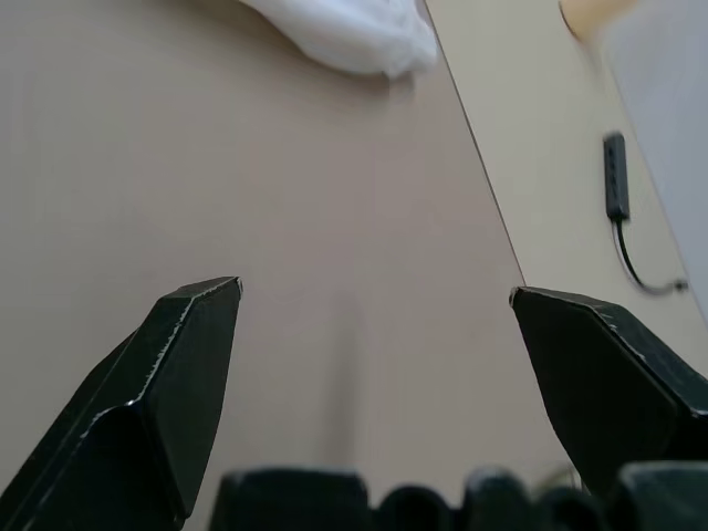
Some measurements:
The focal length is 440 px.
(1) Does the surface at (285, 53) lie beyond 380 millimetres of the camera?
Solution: No
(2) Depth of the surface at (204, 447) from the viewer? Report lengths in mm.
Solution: 73 millimetres from the camera.
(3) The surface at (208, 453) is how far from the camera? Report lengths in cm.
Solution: 7.6 centimetres from the camera.
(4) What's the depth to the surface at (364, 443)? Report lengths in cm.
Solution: It's 18.6 centimetres away.
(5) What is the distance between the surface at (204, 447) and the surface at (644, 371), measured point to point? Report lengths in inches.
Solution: I get 2.7 inches.
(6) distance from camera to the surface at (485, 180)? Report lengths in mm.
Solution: Approximately 318 millimetres.
